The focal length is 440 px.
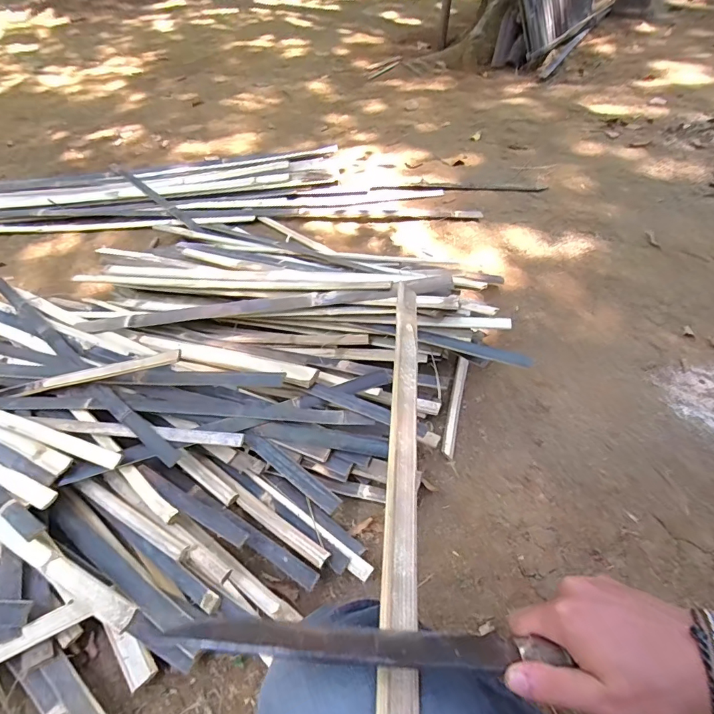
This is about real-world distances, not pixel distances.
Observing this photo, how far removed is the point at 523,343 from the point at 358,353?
429mm

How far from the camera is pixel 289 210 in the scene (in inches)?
60.97

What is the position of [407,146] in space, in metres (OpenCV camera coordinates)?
(0.223, -0.929, 1.931)

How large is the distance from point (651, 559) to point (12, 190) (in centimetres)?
246.8

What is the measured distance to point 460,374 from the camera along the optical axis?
995 millimetres

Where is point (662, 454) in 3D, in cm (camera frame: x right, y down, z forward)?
(60.6, 19.4, 86.6)

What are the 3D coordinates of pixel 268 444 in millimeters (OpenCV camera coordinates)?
(-164, 161, 808)

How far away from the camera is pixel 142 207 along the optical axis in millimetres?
1643

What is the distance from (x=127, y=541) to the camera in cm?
74.6

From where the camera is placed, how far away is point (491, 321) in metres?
0.838

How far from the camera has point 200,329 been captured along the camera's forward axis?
1.054 m

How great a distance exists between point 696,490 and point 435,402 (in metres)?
0.503

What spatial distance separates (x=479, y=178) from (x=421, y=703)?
1.691 metres

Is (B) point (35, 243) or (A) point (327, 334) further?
(B) point (35, 243)

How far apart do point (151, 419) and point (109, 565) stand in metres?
0.278

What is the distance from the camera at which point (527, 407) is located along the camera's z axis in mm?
931

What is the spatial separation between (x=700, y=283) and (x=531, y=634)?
125.8cm

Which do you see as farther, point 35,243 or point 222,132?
point 222,132

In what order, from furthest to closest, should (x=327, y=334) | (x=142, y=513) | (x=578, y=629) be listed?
(x=327, y=334)
(x=142, y=513)
(x=578, y=629)

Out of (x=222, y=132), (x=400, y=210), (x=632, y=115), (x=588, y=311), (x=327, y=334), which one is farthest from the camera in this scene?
(x=222, y=132)

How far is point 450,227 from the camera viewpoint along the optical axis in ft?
4.588

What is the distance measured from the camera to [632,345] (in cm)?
105.6

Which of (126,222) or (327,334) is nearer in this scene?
(327,334)
